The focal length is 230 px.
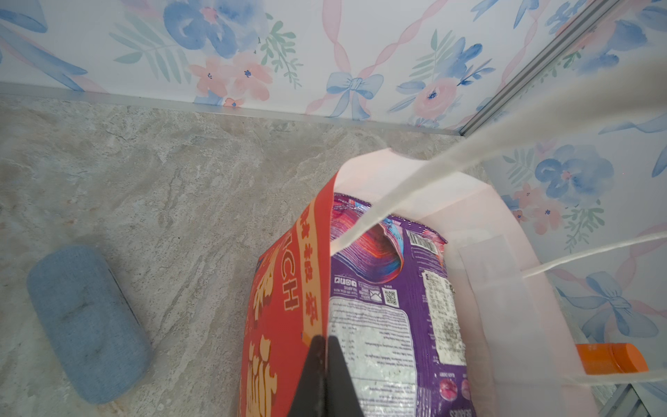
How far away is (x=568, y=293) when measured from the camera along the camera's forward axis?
63.7cm

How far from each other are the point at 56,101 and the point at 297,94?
388mm

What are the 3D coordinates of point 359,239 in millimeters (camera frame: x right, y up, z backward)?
(24, -18, -176)

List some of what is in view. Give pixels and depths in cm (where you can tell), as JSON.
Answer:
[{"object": "blue-grey case", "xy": [86, 321], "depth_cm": 23.2}, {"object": "orange bottle", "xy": [610, 357]}]

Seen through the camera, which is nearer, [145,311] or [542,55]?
[145,311]

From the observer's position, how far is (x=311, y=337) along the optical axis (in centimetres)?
9.1

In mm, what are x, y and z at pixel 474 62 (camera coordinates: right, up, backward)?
(374, 362, -593)

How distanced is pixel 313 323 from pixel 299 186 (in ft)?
1.20

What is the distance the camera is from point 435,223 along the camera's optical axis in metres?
0.23

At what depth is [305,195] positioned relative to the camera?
0.44 m

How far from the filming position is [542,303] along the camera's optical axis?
0.19 metres

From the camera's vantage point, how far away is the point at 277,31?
0.40 m

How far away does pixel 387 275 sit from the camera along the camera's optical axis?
0.17 meters

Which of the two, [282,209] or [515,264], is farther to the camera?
[282,209]

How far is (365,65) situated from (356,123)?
12.6 cm

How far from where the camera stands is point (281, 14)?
38.4cm

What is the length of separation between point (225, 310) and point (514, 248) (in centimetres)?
33.1

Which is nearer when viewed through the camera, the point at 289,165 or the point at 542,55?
the point at 289,165
